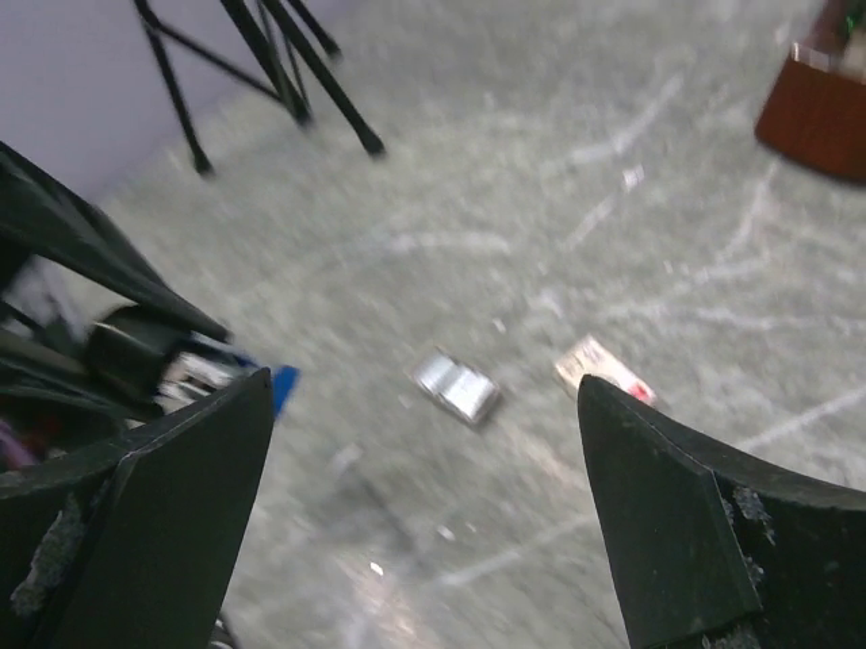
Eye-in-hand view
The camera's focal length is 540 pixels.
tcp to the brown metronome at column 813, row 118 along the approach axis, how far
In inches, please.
9.6 inches
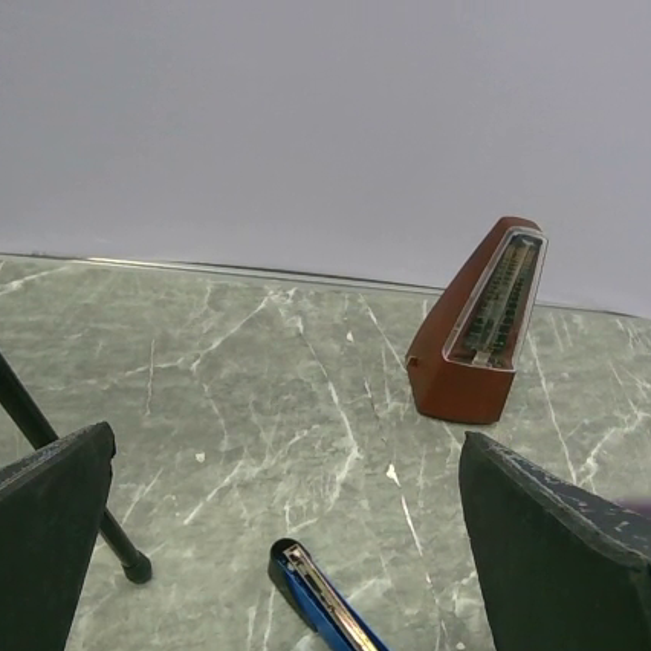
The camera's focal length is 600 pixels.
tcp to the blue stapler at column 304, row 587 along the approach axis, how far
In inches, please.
2.8 inches
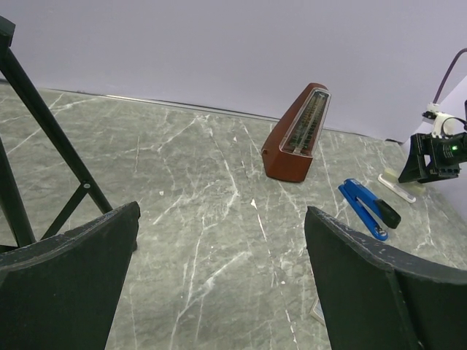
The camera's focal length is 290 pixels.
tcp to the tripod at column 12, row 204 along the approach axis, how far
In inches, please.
3.1 inches
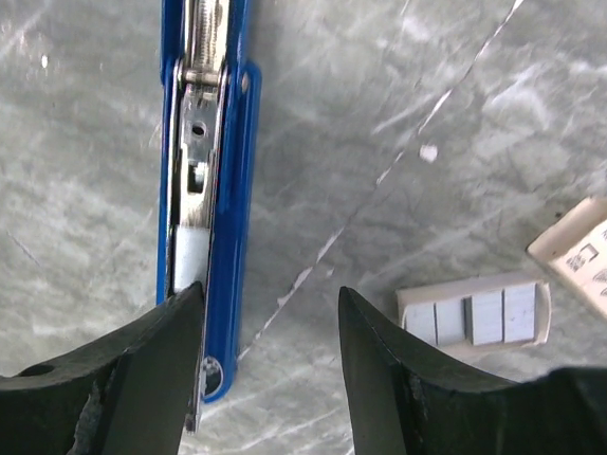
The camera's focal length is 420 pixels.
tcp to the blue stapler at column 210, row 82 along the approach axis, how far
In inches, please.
1.3 inches
